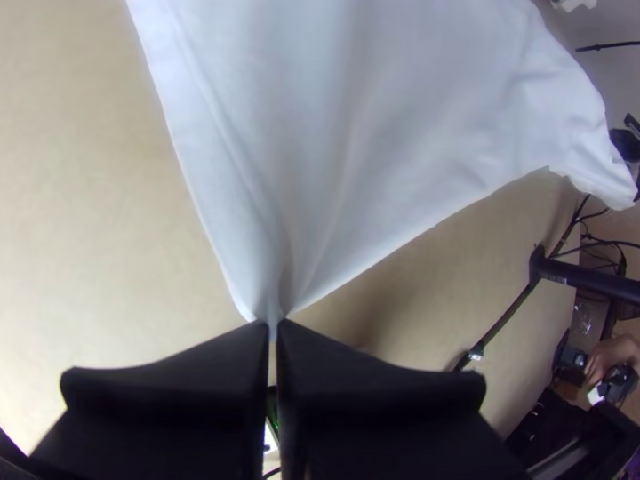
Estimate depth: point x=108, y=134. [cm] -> about 14.0 centimetres
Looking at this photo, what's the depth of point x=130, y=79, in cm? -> about 14.0 centimetres
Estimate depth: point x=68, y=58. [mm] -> about 118 millimetres
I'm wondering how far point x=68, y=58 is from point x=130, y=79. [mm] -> about 51 millimetres
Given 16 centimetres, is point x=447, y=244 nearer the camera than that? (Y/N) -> N
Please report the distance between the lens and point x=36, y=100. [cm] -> about 11.3 centimetres
